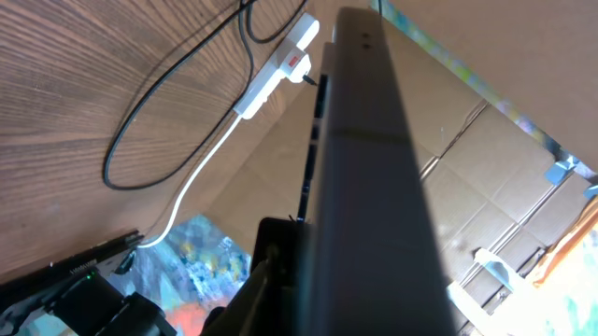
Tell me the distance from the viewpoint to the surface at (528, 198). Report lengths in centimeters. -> 88.8 centimeters
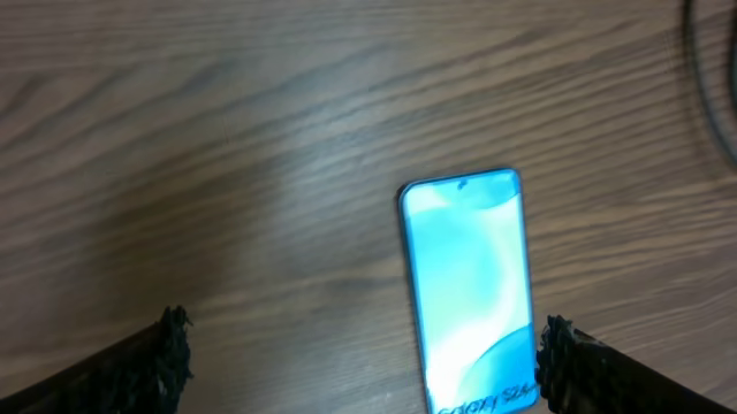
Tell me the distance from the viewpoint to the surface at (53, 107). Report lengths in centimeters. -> 17.1 centimeters
